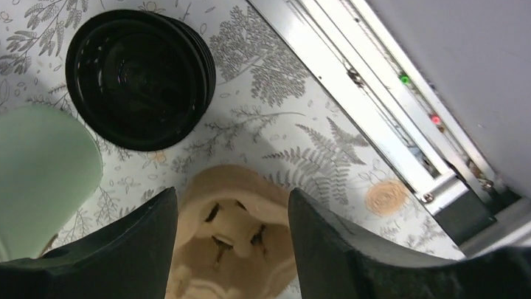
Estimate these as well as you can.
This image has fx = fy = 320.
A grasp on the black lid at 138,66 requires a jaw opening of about 9 centimetres.
